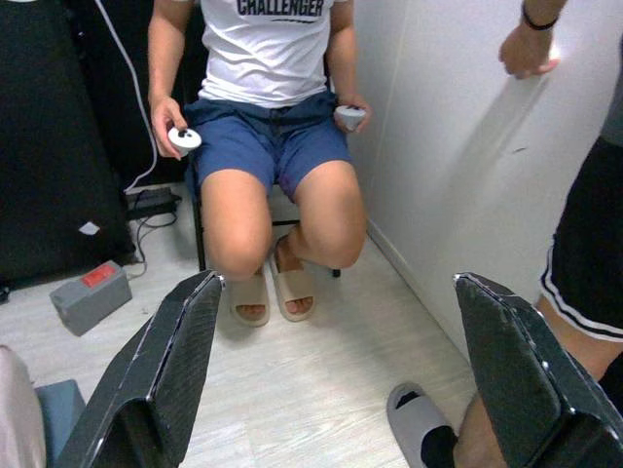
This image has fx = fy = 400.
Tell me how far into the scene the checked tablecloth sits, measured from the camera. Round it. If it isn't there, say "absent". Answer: absent
Can you tell if the grey box is more than 200 cm away from the camera? If it isn't there, say "absent". Answer: no
Locate a white wall and estimate the distance from the camera (centimetres). If it isn't there, say "absent". Answer: 458,147, 95 cm
